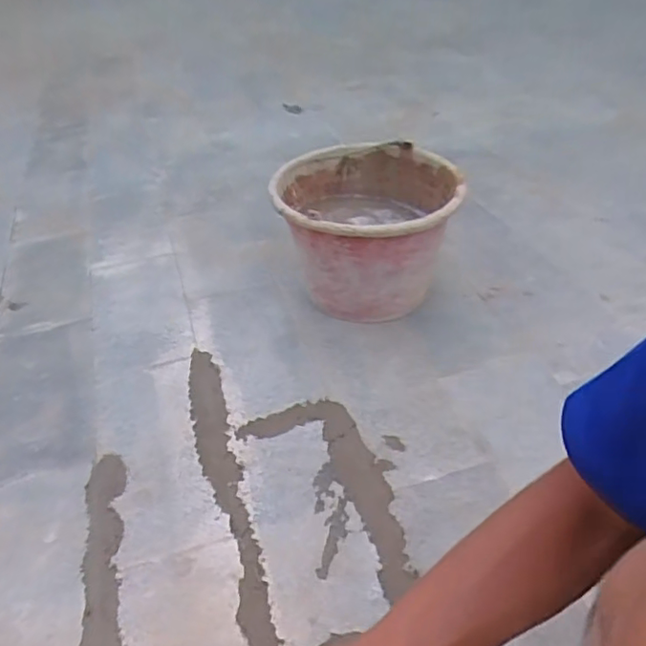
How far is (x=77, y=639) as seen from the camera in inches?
21.71

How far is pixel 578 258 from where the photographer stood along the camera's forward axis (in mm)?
1048

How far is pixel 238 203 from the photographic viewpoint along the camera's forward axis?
51.53 inches

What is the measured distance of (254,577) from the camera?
59.3cm

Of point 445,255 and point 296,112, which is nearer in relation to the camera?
point 445,255

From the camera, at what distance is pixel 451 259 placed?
3.306ft

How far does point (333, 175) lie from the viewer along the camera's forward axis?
3.220ft

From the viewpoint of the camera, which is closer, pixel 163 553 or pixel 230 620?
pixel 230 620

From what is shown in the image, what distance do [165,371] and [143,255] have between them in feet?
1.230

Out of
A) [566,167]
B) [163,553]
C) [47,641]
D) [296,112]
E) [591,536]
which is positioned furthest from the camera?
[296,112]

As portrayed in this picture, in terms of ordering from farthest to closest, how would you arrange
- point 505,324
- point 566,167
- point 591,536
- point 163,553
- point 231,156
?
point 231,156 → point 566,167 → point 505,324 → point 163,553 → point 591,536

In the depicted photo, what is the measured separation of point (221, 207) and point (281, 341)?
0.519m

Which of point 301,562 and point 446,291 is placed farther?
point 446,291

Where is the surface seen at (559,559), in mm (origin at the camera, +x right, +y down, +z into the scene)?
(149, 149, 361)

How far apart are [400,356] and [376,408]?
0.106 m

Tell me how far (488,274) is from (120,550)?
71.1cm

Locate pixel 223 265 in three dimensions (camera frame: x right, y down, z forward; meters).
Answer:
(-0.189, -0.109, 1.081)

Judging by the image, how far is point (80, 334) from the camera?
0.930m

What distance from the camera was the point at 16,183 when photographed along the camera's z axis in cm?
146.4

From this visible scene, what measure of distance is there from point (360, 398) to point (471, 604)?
426 mm

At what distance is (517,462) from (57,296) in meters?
0.823

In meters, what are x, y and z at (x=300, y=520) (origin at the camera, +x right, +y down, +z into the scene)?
(-0.025, 0.222, 0.644)

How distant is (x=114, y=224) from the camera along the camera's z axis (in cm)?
127.1
